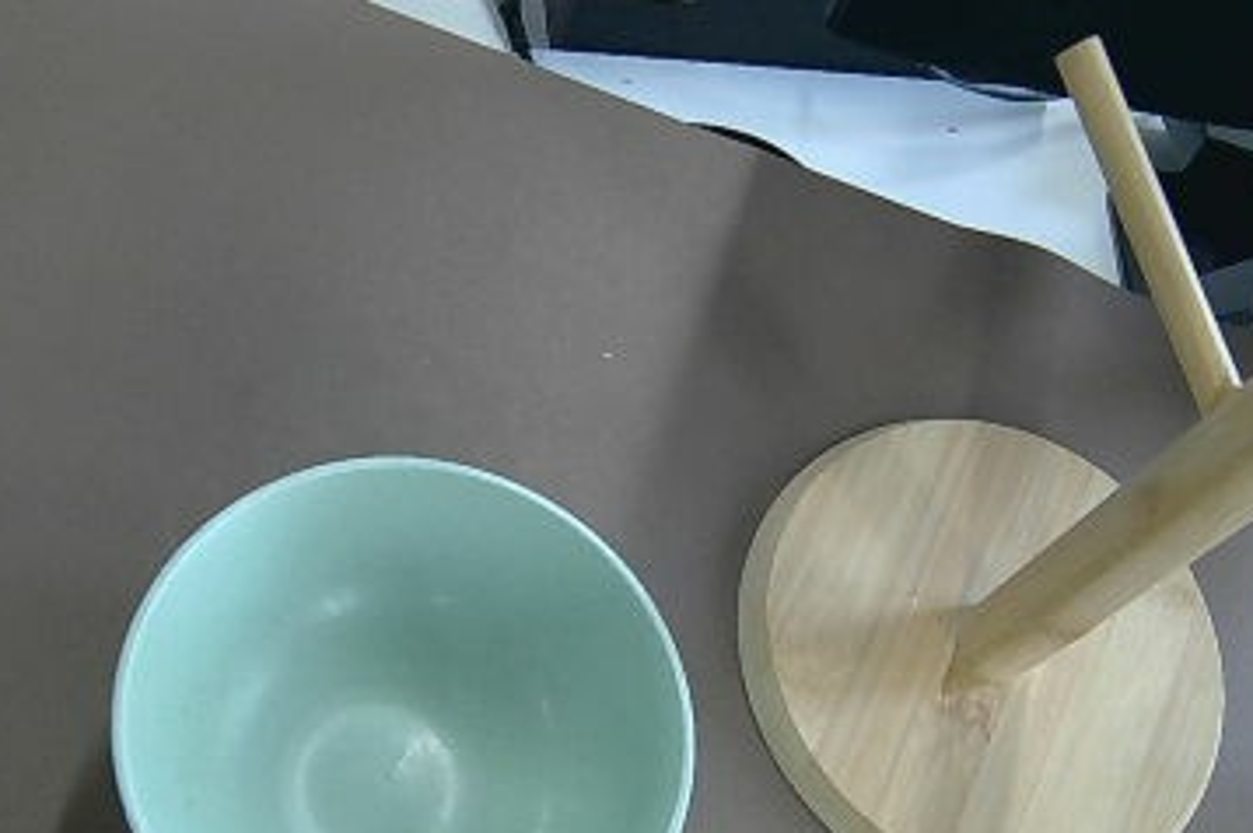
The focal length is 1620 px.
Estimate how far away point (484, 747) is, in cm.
41.7
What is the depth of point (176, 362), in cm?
45.5
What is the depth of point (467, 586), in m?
0.412
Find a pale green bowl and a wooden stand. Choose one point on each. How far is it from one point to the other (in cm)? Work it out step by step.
Pale green bowl: at (404, 722), depth ≈ 41.7 cm
Wooden stand: at (978, 642), depth ≈ 45.2 cm
Difference in the image plane ≈ 15.8 cm
Depth difference = 45.2 - 41.7 = 3.5 cm
Total distance = √(difference in the image plane² + depth difference²) = √(15.8² + 3.5²) = 16.2 cm
